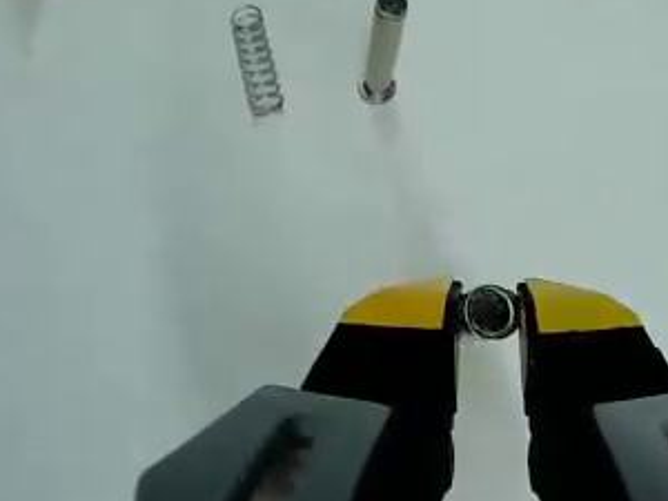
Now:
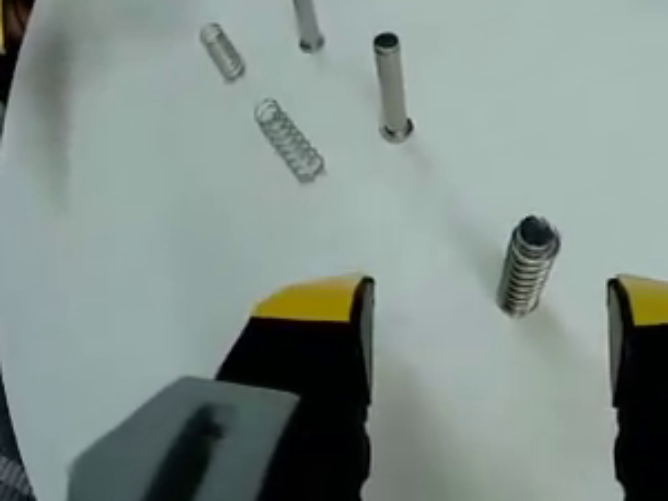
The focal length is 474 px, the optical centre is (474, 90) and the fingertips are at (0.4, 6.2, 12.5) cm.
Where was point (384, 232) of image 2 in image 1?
[326, 205]
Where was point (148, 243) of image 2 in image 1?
[80, 131]
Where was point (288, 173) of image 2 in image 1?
[243, 98]
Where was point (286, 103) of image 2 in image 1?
[269, 15]
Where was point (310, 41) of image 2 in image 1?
out of view
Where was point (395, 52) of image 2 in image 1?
[399, 19]
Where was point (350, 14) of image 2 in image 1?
out of view
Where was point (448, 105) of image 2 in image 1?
[444, 77]
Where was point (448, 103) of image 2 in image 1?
[445, 75]
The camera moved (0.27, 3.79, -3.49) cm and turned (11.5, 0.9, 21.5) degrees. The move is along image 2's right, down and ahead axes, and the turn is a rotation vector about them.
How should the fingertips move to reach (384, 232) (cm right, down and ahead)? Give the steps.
Same point in image 1: (326, 205)
Lens distortion: small
Without the rotation = (326, 205) rotated by (-11.5, -0.9, -21.5) degrees = (381, 365)
Parallax in y = 365 - 232 = 133 px
Pixels from centre = 365 - 90 = 275 px
Depth = (focal length * move down - pixels from centre * move ahead) / parallax = (474 * 3.79 - 275 * (-3.49)) / 133 = (1796.46 - (-959.75)) / 133 = 2756.21 / 133 = 20.7 cm
Right of the camera ≈ -4.2 cm
Down from the camera ≈ 6.6 cm
Offset = (right, down, depth) - fingertips = (-4.2, 6.6, 20.7) - (0.4, 6.2, 12.5) = (-4.6, 0.4, 8.2) cm
If I closed now, would that point be between the fingertips? no
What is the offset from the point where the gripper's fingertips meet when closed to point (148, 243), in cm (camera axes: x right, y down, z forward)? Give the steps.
Same point in image 1: (80, 131)
Lens distortion: too large to triangulate
Depth by eye ≈ 17.8 cm
Right of the camera ≈ -15.7 cm
Down from the camera ≈ 7.4 cm
Offset = (right, down, depth) - fingertips = (-15.7, 7.4, 17.8) - (0.4, 6.2, 12.5) = (-16.1, 1.2, 5.3) cm
If I closed now, would that point be between the fingertips? no
